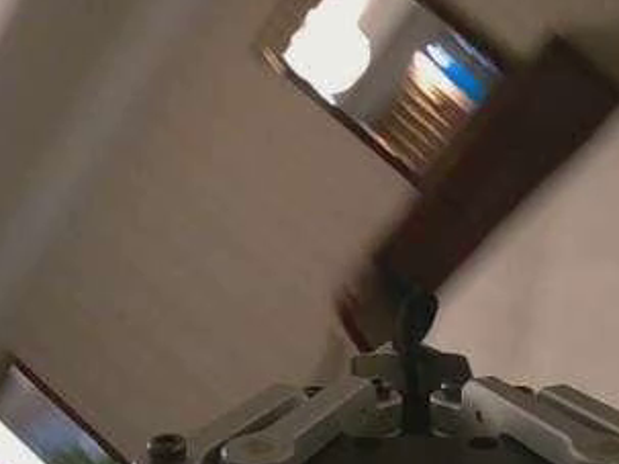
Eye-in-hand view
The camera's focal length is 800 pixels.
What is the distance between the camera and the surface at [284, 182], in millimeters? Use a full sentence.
From where the picture was taken, the surface at [284, 182] is about 3800 mm away.
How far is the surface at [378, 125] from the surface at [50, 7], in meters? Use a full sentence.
distance from the surface at [378, 125] to the surface at [50, 7] is roughly 1.447 m
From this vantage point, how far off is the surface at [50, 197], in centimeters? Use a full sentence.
From the lens, the surface at [50, 197] is about 418.6 cm away.
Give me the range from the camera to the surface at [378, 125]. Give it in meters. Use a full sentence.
Along the camera's viewing axis, the surface at [378, 125] is 3.563 m out.
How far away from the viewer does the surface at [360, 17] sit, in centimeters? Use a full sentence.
The distance between the lens and the surface at [360, 17] is 346.8 cm.
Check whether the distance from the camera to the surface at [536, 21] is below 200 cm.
no
